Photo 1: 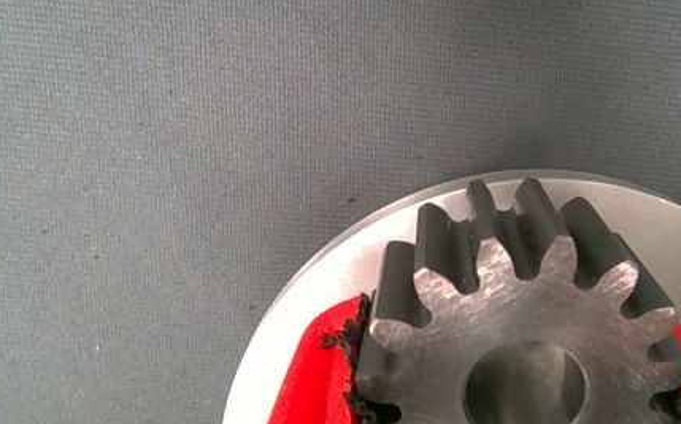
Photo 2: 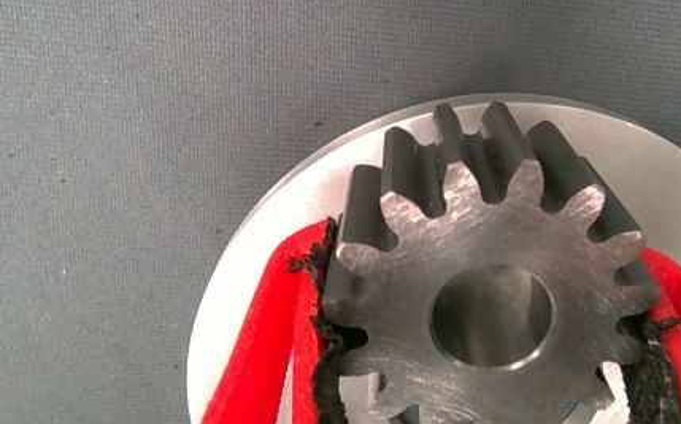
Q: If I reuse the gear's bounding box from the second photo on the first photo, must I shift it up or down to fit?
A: down
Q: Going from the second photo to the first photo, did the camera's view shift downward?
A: no
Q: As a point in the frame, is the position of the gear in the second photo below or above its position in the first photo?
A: above
